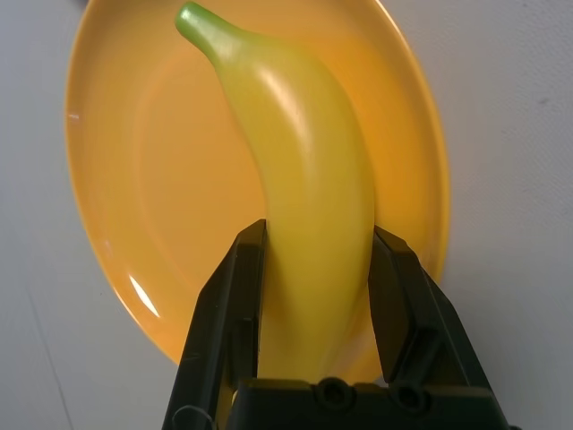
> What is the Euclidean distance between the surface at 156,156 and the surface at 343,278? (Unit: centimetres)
12.5 centimeters.
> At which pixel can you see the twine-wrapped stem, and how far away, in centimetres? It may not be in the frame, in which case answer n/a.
n/a
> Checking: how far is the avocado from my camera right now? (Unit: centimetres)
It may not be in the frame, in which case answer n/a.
n/a
